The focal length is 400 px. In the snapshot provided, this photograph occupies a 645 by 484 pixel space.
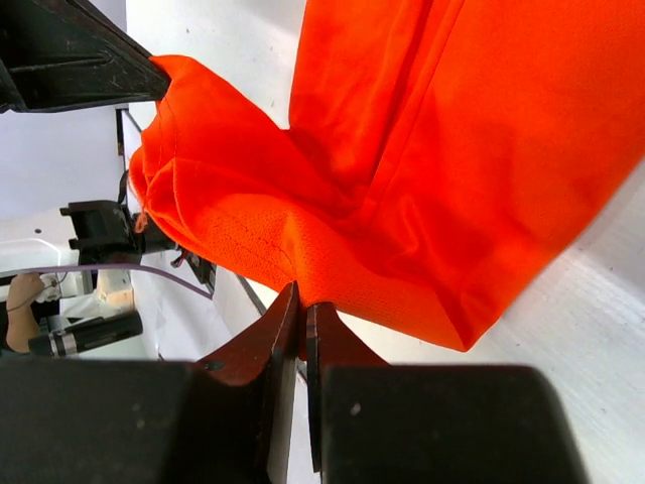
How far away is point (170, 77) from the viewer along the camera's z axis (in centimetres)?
22.5

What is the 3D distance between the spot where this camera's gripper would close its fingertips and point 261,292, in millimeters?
295

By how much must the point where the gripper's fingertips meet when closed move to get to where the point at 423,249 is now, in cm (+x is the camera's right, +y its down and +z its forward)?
(6.6, -1.6, 8.2)

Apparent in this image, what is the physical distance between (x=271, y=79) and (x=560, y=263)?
27.1cm

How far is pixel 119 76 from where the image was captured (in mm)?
221

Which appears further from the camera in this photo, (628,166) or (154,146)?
(154,146)

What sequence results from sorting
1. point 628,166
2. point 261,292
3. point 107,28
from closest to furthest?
point 628,166
point 107,28
point 261,292

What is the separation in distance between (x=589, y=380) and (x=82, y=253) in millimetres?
531

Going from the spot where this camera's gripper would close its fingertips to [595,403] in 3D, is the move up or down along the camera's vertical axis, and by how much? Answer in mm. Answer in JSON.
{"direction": "down", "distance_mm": 57}

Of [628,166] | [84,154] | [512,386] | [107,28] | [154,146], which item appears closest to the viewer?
[512,386]

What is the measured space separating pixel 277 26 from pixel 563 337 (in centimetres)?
30.2

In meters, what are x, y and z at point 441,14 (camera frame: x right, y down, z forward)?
(0.060, -0.117, 0.196)

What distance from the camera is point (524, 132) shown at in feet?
0.577

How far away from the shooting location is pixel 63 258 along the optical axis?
481 mm

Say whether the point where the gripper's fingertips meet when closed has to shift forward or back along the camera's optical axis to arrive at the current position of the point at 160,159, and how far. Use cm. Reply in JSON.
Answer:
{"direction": "forward", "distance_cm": 3.2}

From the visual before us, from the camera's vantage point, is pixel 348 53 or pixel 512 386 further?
pixel 348 53

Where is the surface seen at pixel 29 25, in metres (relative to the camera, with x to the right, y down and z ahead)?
(-0.151, -0.115, 0.202)

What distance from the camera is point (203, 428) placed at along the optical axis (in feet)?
0.107

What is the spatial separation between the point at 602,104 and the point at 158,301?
0.855m

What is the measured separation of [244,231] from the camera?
157 mm

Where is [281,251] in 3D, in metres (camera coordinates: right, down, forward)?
(-0.016, 0.001, 0.152)

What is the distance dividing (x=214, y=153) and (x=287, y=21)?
181 mm

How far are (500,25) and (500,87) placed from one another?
2.6 cm

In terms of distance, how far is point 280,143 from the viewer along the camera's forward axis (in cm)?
21.8

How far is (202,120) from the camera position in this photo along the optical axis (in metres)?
0.193

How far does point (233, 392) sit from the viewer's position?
42 millimetres

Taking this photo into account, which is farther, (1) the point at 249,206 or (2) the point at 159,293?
(2) the point at 159,293
